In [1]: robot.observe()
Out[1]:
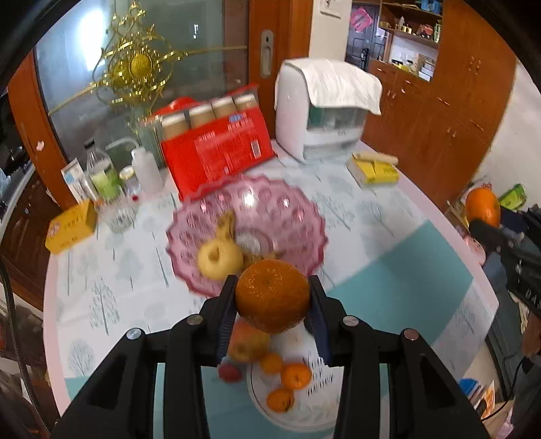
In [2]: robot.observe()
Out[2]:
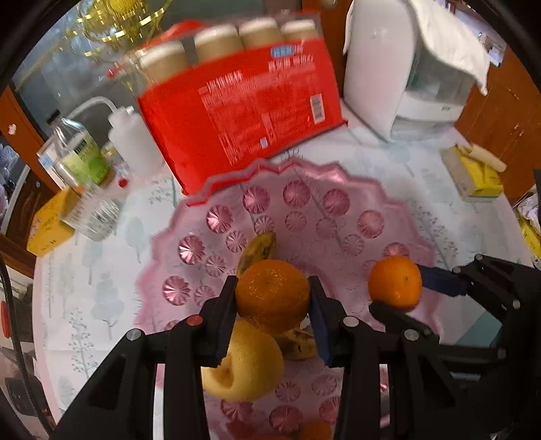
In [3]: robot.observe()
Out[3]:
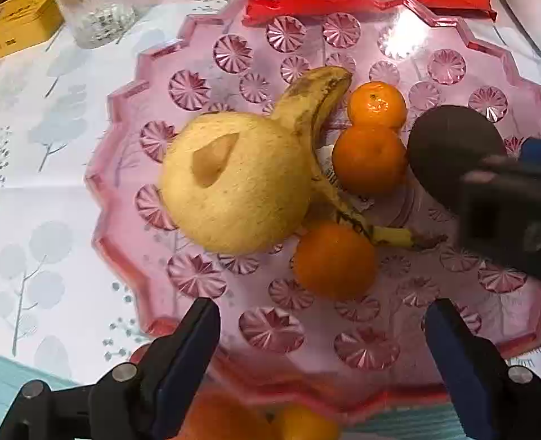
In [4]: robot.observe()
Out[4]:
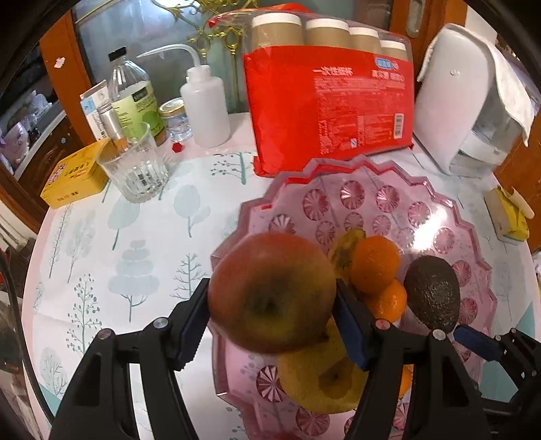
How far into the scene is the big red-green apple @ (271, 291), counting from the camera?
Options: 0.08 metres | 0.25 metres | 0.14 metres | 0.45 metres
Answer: 0.08 metres
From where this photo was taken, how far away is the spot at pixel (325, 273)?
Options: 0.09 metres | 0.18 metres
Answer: 0.09 metres
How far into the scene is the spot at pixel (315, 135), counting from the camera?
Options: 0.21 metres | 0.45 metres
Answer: 0.21 metres
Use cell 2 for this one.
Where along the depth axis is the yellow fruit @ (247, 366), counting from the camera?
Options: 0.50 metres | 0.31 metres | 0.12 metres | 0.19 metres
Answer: 0.12 metres
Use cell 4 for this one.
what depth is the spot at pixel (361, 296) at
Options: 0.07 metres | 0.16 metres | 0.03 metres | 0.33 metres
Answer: 0.16 metres
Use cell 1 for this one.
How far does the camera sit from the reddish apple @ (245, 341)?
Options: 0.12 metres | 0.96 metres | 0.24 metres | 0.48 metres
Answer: 0.24 metres
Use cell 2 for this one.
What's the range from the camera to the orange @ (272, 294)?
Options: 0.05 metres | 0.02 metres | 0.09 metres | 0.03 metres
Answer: 0.09 metres
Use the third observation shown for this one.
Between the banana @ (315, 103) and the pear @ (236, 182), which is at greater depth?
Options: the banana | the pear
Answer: the banana
